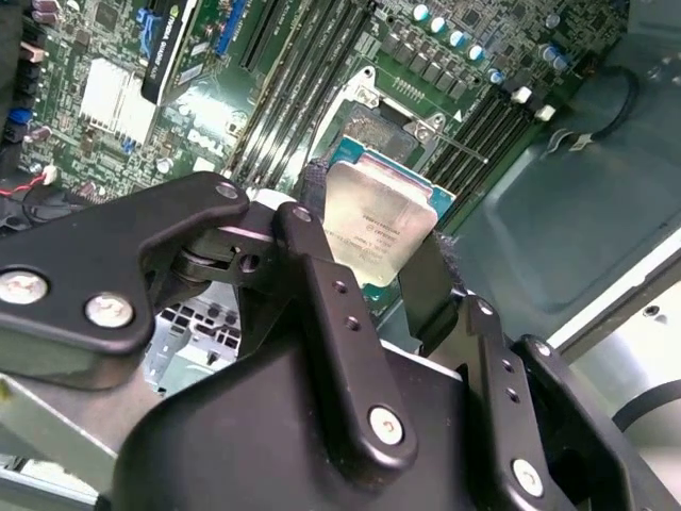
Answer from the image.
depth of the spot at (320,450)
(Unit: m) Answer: It's about 0.062 meters away.
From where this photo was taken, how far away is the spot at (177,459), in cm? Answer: Approximately 5.2 centimeters.
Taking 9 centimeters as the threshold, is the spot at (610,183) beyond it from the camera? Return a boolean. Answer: true
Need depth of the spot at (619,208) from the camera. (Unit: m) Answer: 0.195 meters.
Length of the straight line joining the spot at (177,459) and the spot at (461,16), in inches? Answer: About 10.7 inches apart.
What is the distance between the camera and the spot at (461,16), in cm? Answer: The spot at (461,16) sits about 24.7 centimeters away.
